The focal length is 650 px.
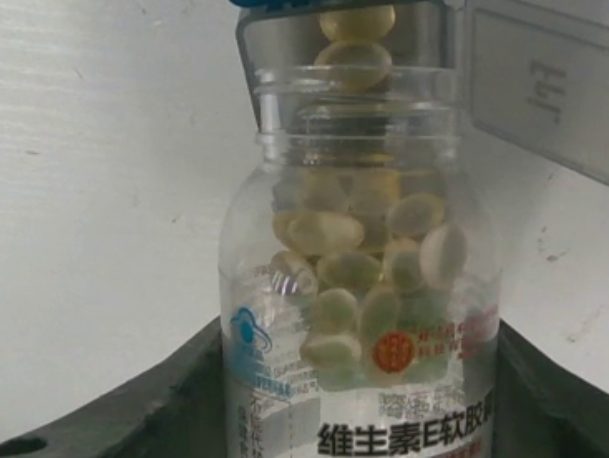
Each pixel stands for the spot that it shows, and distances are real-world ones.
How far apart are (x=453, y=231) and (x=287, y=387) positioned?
3.6 cm

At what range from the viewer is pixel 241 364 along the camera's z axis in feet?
0.356

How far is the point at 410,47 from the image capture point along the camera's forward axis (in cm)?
10.5

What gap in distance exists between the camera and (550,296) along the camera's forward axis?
195 millimetres

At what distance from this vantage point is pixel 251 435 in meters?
0.108

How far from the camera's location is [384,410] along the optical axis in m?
0.100

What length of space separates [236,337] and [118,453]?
0.040 m

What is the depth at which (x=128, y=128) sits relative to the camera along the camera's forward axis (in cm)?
15.6

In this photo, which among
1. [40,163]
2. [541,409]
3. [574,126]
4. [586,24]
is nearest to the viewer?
[541,409]

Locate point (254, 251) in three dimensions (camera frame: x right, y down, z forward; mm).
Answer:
(-8, 4, 106)

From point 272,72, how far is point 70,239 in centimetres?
9.5

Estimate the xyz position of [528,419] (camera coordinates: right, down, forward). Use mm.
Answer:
(33, 28, 91)

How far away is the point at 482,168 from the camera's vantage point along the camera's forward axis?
163 mm

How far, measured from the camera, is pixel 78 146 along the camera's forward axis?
160 millimetres

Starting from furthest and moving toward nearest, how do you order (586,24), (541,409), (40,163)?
1. (40,163)
2. (586,24)
3. (541,409)

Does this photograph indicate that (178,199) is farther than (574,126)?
Yes

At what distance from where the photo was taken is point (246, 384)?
10.8 cm

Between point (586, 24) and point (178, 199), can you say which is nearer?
point (586, 24)

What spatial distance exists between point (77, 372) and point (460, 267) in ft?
0.517

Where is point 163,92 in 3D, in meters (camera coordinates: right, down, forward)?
(-0.031, -0.031, 0.150)

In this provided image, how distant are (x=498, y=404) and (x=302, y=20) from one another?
0.074 meters

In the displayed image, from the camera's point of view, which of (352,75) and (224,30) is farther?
(224,30)

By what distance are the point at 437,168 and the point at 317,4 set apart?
3.4 centimetres
